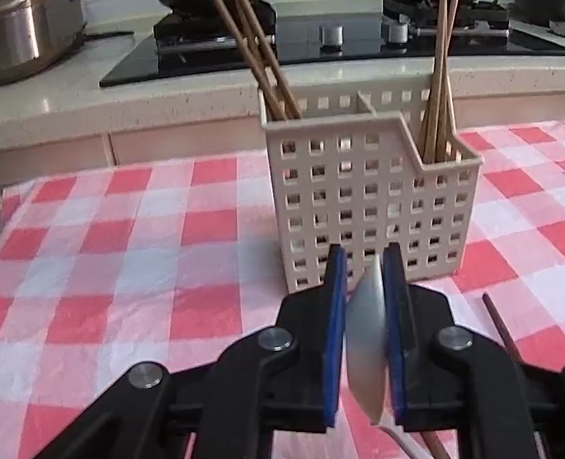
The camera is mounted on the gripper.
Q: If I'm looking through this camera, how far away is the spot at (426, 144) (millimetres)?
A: 301 mm.
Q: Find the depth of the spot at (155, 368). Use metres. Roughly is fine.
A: 0.07 m.
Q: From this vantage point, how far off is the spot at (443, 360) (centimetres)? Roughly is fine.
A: 7 cm.
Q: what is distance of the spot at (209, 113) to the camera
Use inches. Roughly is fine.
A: 20 in.
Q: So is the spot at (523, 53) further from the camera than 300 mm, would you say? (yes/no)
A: Yes.
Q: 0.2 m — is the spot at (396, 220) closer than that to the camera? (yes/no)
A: No.
